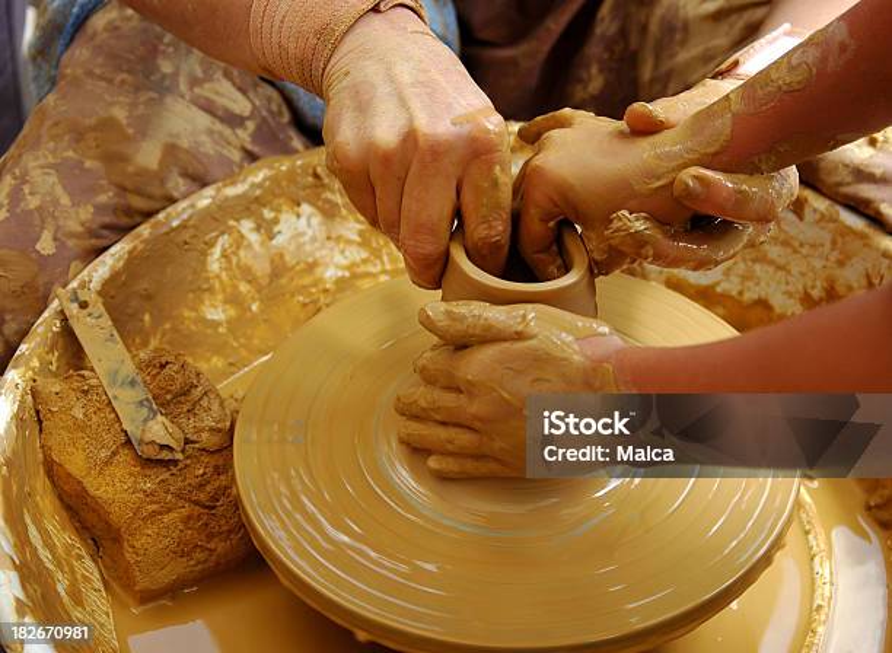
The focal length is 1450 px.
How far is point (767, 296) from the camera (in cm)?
120.1
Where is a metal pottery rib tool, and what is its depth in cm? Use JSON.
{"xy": [120, 376], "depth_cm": 102.0}
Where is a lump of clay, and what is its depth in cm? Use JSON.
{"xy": [142, 491], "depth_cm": 97.5}
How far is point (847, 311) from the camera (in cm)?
74.6
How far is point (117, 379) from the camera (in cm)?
101.8
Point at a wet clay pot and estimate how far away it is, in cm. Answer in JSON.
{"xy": [523, 279], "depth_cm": 95.7}
